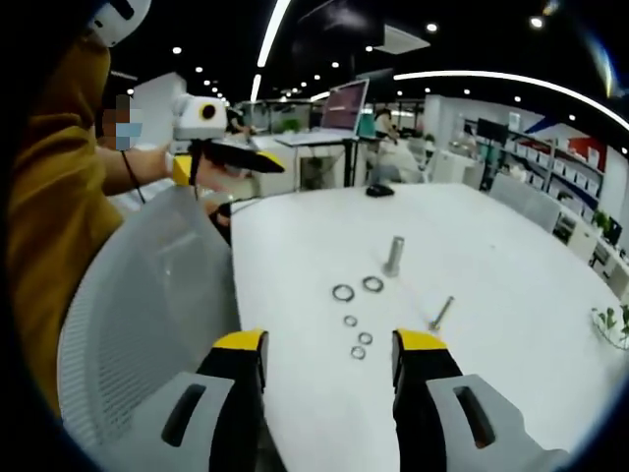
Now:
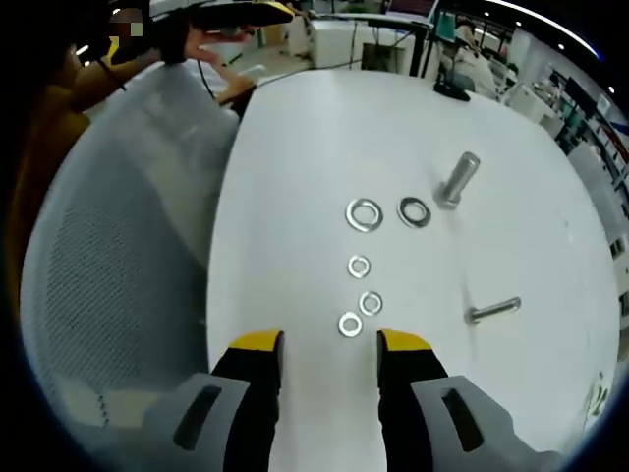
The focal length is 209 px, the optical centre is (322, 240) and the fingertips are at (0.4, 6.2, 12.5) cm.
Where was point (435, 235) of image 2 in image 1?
[390, 293]
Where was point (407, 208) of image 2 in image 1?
[367, 283]
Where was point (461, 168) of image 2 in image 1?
[394, 248]
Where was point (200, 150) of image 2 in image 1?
[212, 263]
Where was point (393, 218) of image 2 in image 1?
[360, 291]
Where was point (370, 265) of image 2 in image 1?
[356, 319]
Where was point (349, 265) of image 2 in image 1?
[343, 322]
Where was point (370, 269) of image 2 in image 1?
[357, 321]
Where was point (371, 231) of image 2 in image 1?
[349, 301]
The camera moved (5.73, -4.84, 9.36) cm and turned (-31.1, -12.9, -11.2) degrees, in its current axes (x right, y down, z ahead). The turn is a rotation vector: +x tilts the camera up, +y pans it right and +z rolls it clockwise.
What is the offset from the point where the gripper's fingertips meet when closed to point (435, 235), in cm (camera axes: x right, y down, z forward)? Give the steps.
Same point in image 1: (390, 293)
Lens distortion: too large to triangulate
Estimated depth ≈ 18.0 cm
Right of the camera ≈ 10.9 cm
Down from the camera ≈ -0.5 cm
Offset = (right, down, depth) − fingertips = (10.9, -0.5, 18.0) − (0.4, 6.2, 12.5) = (10.5, -6.7, 5.5) cm
Would closing now pinch that exact spot? no
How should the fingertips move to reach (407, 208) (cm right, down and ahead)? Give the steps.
Same point in image 1: (367, 283)
Lens distortion: too large to triangulate
Estimated depth ≈ 19.4 cm
Right of the camera ≈ 8.5 cm
Down from the camera ≈ -3.1 cm
Offset = (right, down, depth) − fingertips = (8.5, -3.1, 19.4) − (0.4, 6.2, 12.5) = (8.1, -9.3, 6.9) cm
Would closing now pinch that exact spot? no
